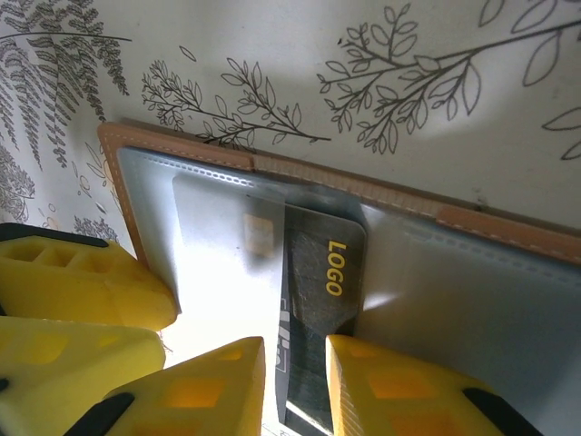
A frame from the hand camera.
Query: I'd like the distance from the camera to the point at (162, 393).
Result: 6.4 cm
Query: In this picture, how far from the camera is the point at (62, 241)?
Result: 13.1 cm
Query: Does the camera see the dark card at (322, 272) from a shorter distance than the point at (436, 125)? Return a boolean.
Result: false
Query: Now determine: the point at (19, 233) or the point at (411, 378), which is farther from the camera?
Result: the point at (19, 233)
Query: How far does the camera sit from the point at (187, 321)?
Result: 13.9 cm
Query: Now find how far the point at (436, 125) is from the point at (187, 321).
Result: 11.6 cm
Query: what depth is the point at (113, 177) at
Result: 11.9 cm
